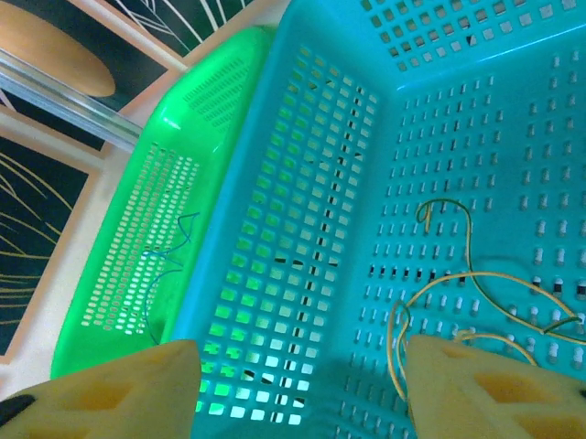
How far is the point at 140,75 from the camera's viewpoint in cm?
48.3

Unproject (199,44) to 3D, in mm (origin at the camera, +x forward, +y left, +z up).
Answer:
(391, 102, 195)

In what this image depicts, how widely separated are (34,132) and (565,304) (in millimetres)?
695

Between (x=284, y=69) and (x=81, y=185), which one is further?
(x=81, y=185)

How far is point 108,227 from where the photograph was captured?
440 millimetres

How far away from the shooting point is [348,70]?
275mm

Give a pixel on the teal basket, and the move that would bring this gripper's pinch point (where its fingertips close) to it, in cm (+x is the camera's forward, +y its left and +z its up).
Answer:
(301, 184), offset (15.8, -0.4, 6.1)

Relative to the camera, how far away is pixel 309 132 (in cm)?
25.7

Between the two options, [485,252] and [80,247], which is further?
[80,247]

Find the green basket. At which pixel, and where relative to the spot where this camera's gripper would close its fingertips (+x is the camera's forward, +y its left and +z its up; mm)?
(183, 119), offset (388, 148, 173)

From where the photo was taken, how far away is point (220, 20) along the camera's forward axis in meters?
0.348

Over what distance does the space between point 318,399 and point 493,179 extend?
0.576 ft

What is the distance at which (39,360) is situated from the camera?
1.870 feet

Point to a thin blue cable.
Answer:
(169, 251)

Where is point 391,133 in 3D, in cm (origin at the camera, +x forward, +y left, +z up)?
(28.2, -7.7, 7.0)

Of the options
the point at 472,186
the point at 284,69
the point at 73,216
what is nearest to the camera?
the point at 472,186

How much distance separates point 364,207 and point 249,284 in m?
0.103

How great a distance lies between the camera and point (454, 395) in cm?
6.6

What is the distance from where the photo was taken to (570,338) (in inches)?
6.09

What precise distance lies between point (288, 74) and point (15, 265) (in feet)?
1.795
